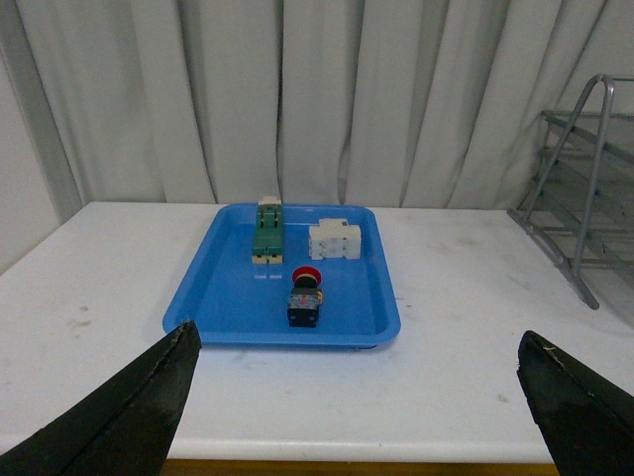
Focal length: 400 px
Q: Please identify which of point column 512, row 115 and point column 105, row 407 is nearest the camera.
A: Point column 105, row 407 is nearer.
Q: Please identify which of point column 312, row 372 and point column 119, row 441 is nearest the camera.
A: Point column 119, row 441 is nearer.
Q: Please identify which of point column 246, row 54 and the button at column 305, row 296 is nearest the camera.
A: The button at column 305, row 296 is nearer.
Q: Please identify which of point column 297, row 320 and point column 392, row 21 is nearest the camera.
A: Point column 297, row 320 is nearer.
